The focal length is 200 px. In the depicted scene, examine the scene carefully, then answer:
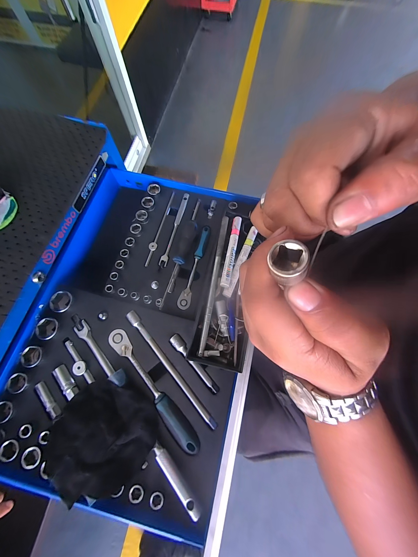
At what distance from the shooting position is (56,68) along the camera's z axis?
1.397 meters

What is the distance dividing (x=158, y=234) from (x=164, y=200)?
94 mm

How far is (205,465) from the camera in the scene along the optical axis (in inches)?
12.16

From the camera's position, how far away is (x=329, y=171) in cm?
9.5

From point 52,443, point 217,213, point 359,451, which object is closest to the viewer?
point 359,451

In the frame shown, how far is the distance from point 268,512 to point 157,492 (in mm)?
1229

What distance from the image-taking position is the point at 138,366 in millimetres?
354

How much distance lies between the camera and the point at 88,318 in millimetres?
378

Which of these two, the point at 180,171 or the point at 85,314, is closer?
the point at 85,314

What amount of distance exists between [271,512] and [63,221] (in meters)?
1.603

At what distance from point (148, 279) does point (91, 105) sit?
6.528ft

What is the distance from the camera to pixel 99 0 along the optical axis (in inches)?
38.47

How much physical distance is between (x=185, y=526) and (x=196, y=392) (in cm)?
17.0

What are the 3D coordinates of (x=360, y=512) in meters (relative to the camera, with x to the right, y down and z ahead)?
(0.123, 0.190, 0.161)

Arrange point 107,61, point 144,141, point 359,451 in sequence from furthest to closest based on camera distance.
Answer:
point 144,141, point 107,61, point 359,451

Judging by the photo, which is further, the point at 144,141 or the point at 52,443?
the point at 144,141

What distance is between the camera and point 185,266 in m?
0.420

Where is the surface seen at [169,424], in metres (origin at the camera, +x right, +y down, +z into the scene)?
(-0.064, 0.239, 0.323)

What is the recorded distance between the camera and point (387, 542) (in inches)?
6.09

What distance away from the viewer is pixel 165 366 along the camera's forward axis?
0.355 m

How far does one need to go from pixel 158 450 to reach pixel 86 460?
0.104m

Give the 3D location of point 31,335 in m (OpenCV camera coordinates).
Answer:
(-0.317, 0.102, 0.354)

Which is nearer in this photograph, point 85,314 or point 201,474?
point 201,474
